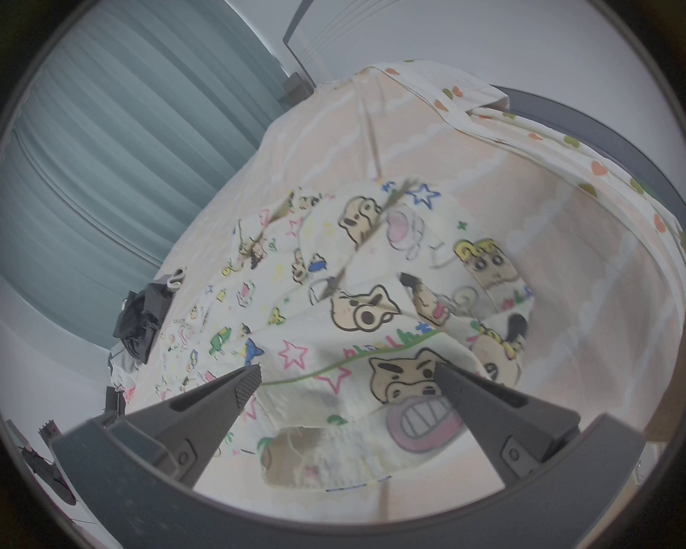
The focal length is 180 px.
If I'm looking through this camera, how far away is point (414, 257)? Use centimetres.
13.9 cm from the camera.
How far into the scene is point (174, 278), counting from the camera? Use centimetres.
About 47.8 cm.
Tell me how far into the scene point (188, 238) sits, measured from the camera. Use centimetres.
Close to 78.2 cm.
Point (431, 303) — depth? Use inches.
Approximately 4.4 in.
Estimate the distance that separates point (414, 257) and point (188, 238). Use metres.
About 1.081 m.
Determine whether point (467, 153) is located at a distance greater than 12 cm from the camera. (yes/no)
Yes
